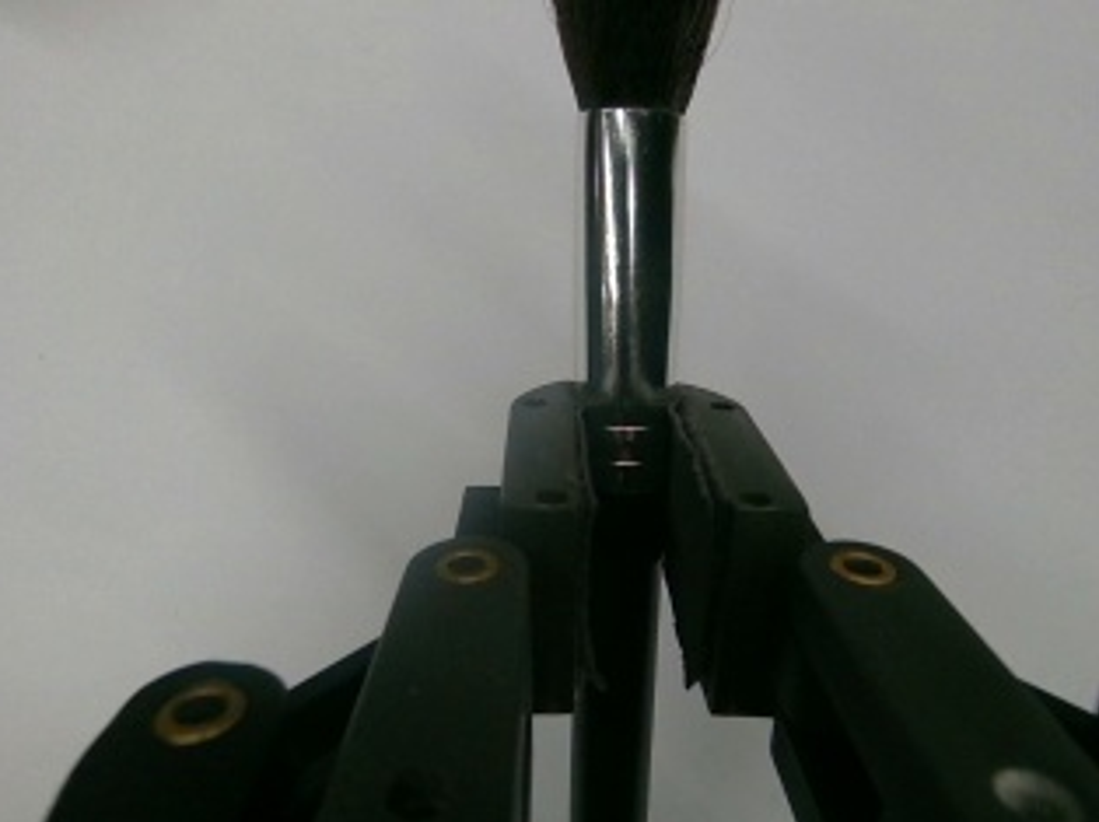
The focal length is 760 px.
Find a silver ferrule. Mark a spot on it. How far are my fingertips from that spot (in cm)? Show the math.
Where the fingertips would meet: at (614, 478), depth: about 11.2 cm
Silver ferrule: at (631, 134), depth: about 7.7 cm
Forward = object depth - fingertip depth = 7.7 - 11.2 = -3.5 cm
Right of the fingertips: about -0.1 cm
Down from the fingertips: about -3.7 cm
Straight-line distance = sqrt(forward^2 + right^2 + down^2) = sqrt((-3.5)^2 + (-0.1)^2 + (-3.7)^2) = 5.1 cm
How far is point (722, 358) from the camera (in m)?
0.19
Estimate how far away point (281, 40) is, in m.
0.23
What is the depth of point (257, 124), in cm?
21.6
